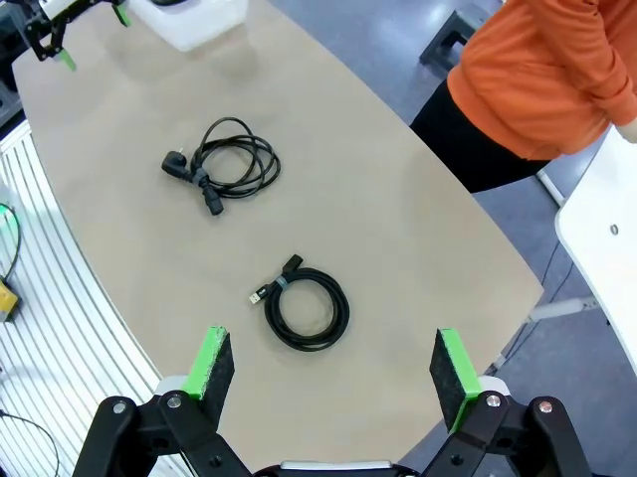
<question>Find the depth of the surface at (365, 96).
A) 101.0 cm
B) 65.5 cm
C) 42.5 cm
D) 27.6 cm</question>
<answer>B</answer>
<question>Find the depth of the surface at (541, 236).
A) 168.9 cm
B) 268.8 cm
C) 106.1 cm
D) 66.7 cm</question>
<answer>A</answer>
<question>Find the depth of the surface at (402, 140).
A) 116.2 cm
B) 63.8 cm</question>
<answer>B</answer>
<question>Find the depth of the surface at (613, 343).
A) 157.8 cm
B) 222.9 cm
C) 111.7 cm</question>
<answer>A</answer>
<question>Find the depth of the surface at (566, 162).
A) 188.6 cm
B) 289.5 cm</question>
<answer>A</answer>
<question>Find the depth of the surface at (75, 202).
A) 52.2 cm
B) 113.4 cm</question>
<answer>A</answer>
